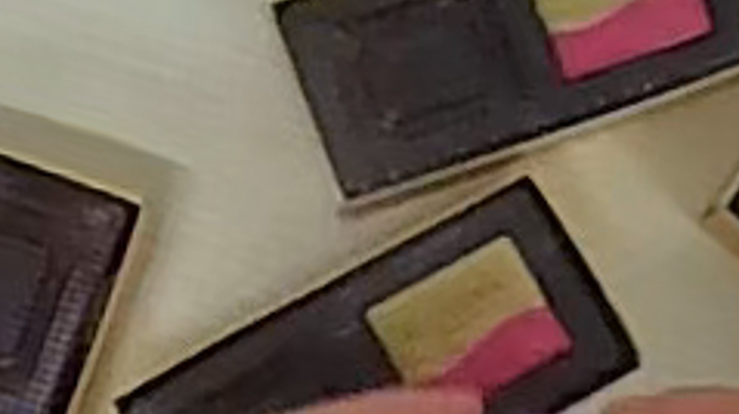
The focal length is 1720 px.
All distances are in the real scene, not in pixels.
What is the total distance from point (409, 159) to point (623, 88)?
0.180 feet

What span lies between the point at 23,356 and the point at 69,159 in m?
0.057

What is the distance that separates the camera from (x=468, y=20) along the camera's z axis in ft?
1.373

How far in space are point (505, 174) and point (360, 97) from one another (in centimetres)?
3.9

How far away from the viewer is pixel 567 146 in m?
0.439

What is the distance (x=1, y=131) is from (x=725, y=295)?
0.190 m

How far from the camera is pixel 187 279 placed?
44.2cm

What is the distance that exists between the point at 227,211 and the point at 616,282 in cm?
10.2

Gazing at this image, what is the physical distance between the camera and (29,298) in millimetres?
420

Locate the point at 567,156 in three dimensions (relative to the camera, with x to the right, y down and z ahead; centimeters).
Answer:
(5.1, -1.3, 43.9)

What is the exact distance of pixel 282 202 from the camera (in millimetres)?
452

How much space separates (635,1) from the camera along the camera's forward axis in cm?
41.4

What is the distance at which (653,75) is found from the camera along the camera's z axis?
0.417m

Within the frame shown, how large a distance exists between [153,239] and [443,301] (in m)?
0.083

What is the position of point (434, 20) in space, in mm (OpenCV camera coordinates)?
(16, -45, 419)

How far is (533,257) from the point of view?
1.353 ft

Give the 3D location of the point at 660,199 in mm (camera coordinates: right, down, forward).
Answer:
(75, -2, 441)

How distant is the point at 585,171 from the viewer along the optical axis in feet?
1.442
